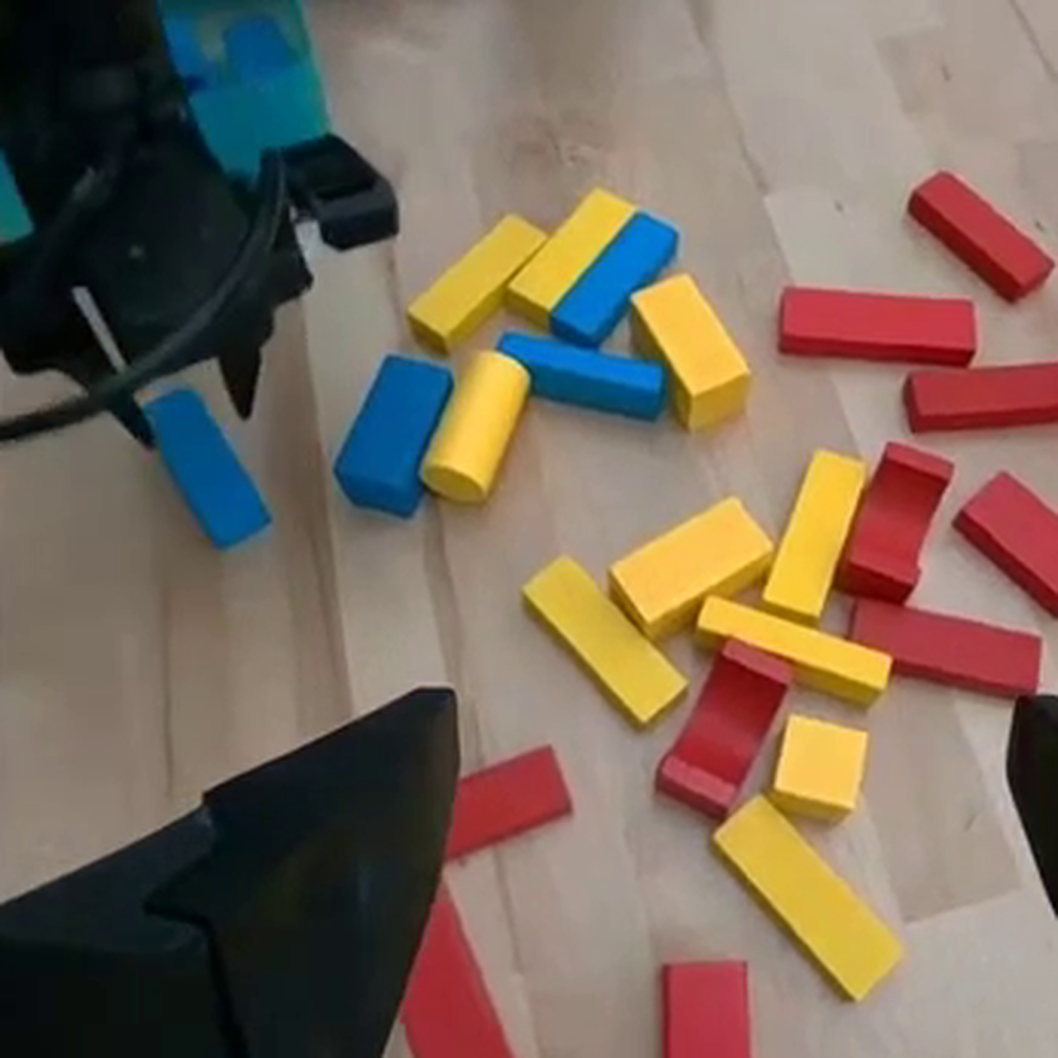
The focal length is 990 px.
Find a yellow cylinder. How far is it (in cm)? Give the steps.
Location: (489, 394)
Edges: (447, 498), (505, 357)
Size in pixels = √((505 - 447)² + (498 - 357)²) = 152 px
True size ≈ 6.7 cm
Depth = focal length · true size / size in pixels = 990 · 6.7 / 152 = 43.6 cm
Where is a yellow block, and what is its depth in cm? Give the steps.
Location: (849, 943)
Edges: (730, 817), (881, 977)
Size in pixels = √((881 - 730)² + (977 - 817)²) = 220 px
True size ≈ 7.6 cm
Depth = focal length · true size / size in pixels = 990 · 7.6 / 220 = 34.2 cm
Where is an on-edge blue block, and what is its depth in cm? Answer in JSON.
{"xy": [638, 254], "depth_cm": 47.5}
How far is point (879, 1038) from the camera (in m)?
0.351
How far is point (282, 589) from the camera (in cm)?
41.7
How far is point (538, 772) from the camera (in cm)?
37.4
